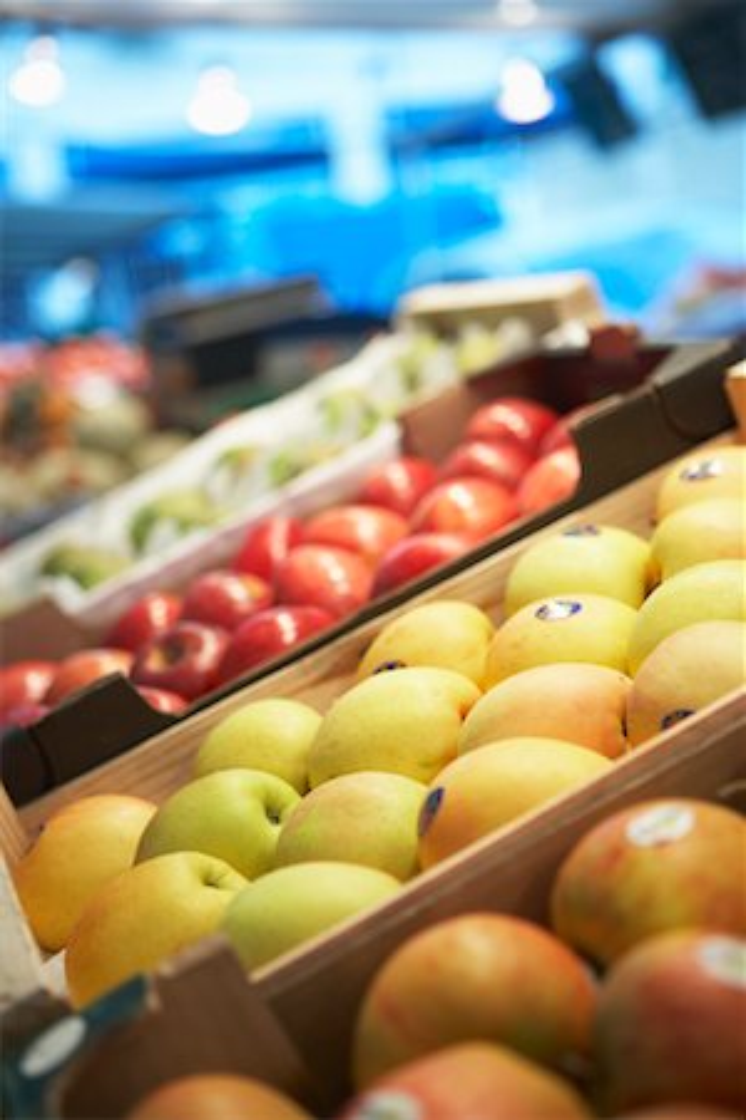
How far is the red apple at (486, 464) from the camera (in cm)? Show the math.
Opposite edges: (447, 457), (527, 470)
True size ≈ 4.7 cm
Apparent size = sqrt((527 - 447)^2 + (470 - 457)^2) = 81 px
Focal length ≈ 1830 px
Depth = focal length * true size / apparent size = 1830 * 4.7 / 81 = 106.2 cm
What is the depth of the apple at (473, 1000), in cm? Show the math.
Opposite edges: (358, 1012), (596, 991)
True size ≈ 6.2 cm
Apparent size = sqrt((596 - 358)^2 + (1012 - 991)^2) = 239 px
Depth = focal length * true size / apparent size = 1830 * 6.2 / 239 = 47.5 cm
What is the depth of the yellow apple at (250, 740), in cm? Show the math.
Opposite edges: (198, 749), (307, 766)
True size ≈ 4.4 cm
Apparent size = sqrt((307 - 198)^2 + (766 - 749)^2) = 110 px
Depth = focal length * true size / apparent size = 1830 * 4.4 / 110 = 73.2 cm
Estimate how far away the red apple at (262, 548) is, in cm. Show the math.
Opposite edges: (290, 517), (246, 573)
True size ≈ 4.4 cm
Apparent size = sqrt((290 - 246)^2 + (573 - 517)^2) = 71 px
Depth = focal length * true size / apparent size = 1830 * 4.4 / 71 = 113.4 cm
